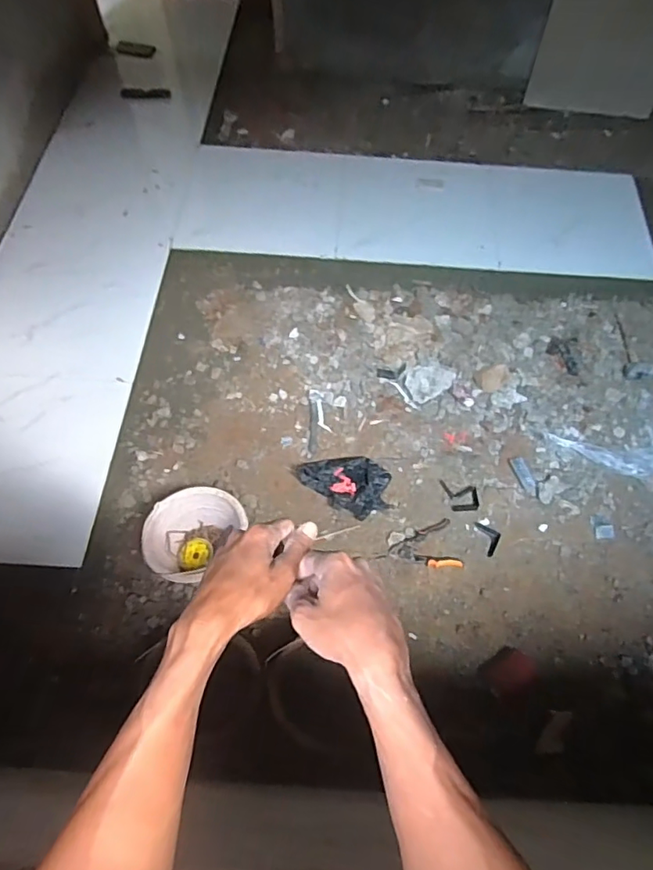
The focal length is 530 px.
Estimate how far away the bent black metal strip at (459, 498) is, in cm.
158.9
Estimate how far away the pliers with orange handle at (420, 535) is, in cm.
150.3
